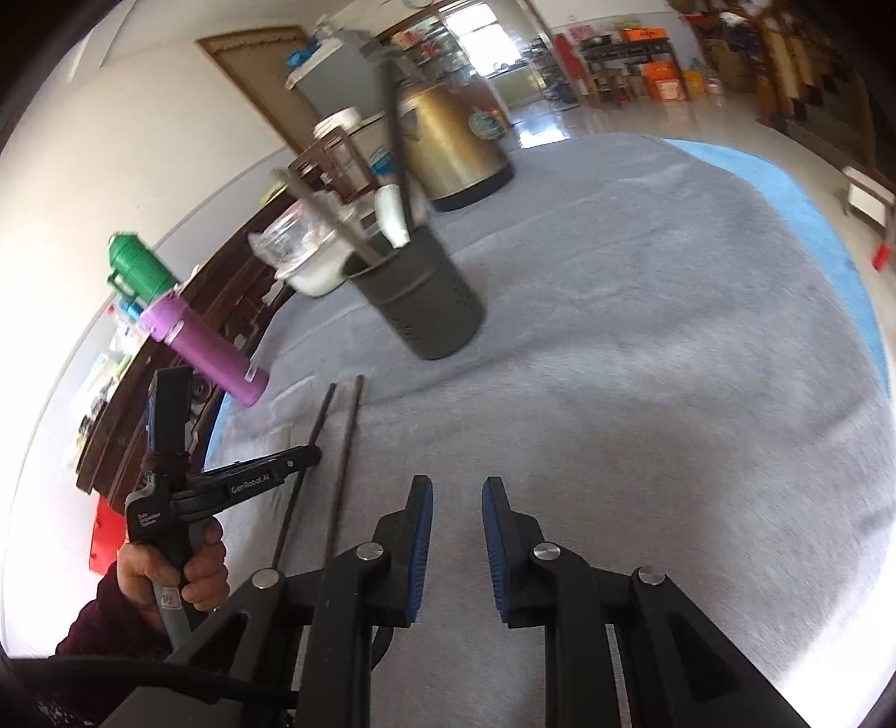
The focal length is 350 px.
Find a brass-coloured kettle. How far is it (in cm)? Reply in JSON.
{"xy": [458, 165], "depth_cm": 41.9}
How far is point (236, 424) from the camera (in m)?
0.45
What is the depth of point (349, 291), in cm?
49.2
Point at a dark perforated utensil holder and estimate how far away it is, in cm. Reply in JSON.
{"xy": [418, 289], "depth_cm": 23.3}
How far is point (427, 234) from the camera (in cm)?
22.0
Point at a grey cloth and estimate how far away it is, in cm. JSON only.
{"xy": [667, 387], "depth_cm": 16.8}
